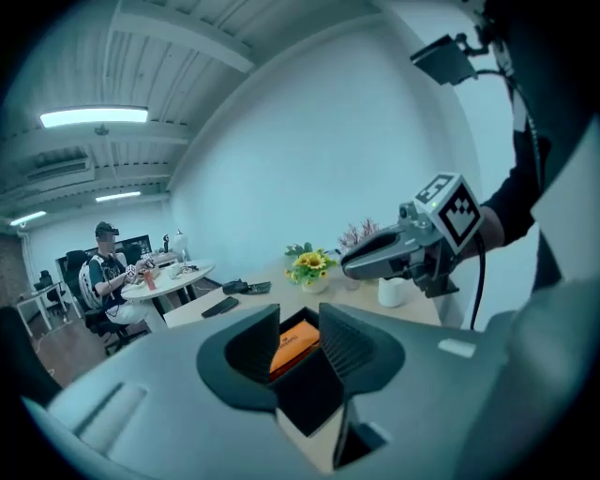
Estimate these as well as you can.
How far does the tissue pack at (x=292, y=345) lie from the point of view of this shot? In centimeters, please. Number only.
26.2

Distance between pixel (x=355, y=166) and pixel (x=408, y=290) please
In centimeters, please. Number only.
80.8

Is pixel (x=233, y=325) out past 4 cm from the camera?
Yes

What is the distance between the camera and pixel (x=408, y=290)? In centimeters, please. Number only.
47.4

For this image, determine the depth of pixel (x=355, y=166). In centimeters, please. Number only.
86.9

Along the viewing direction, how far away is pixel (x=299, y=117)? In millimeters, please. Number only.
967

